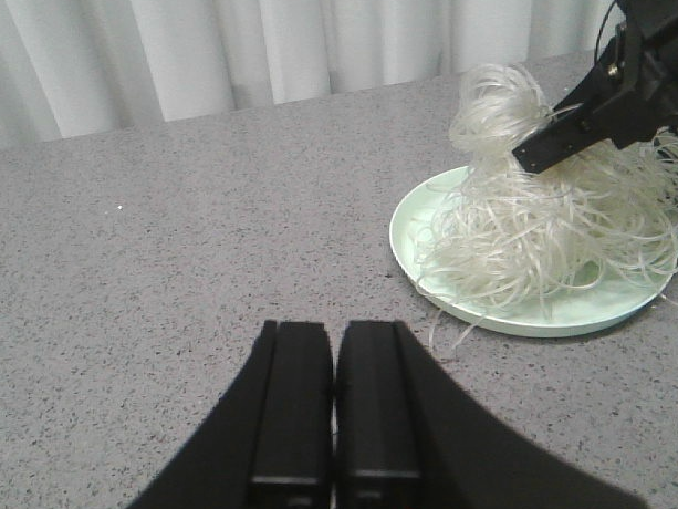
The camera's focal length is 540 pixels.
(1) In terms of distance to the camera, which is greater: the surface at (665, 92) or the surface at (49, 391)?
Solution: It's the surface at (49, 391).
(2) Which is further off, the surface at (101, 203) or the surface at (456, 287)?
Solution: Looks like the surface at (101, 203).
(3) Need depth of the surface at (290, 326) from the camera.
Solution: Approximately 112 millimeters.
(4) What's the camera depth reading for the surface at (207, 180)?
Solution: Around 516 millimeters.
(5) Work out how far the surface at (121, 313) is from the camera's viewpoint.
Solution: Close to 382 millimeters.
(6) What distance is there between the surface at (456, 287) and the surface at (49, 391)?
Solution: roughly 258 millimeters
